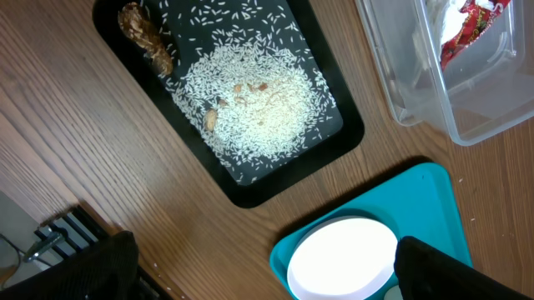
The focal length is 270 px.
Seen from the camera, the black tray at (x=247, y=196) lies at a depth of 371 millimetres.
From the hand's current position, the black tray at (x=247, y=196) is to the left.
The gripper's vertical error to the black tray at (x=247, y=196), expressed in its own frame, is 147 millimetres down.
